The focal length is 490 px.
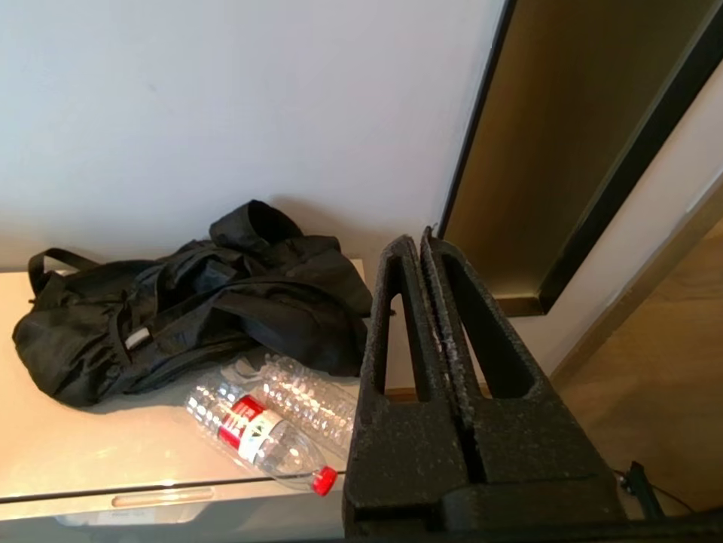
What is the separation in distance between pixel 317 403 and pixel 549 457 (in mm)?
576

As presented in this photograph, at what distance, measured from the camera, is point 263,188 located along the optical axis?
26.66 inches

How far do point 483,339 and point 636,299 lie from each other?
3.935ft

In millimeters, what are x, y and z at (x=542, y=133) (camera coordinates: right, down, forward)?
(249, -189, 672)

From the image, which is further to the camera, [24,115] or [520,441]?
[24,115]

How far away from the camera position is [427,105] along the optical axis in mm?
596

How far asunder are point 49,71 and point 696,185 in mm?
953

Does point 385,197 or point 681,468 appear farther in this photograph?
point 681,468

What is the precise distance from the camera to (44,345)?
595 mm

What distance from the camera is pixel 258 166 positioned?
2.110 ft

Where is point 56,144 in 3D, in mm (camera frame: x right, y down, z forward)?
(-373, -156, 582)

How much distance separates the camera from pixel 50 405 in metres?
0.633

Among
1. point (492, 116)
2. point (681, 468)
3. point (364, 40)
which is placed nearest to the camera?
point (364, 40)

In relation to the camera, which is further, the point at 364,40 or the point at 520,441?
the point at 364,40

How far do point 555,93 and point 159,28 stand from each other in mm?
471

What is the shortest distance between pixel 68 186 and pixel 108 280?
139 mm

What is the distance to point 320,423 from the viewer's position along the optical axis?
612mm

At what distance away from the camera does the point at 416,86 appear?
572mm

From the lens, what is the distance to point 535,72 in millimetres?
580

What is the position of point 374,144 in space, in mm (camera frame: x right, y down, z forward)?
(17, -166, 637)

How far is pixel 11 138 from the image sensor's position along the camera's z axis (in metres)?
0.568

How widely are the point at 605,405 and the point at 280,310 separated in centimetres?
144.4

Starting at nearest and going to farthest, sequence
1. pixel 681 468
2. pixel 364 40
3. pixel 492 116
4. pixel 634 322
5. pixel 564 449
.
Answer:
pixel 564 449, pixel 364 40, pixel 492 116, pixel 681 468, pixel 634 322
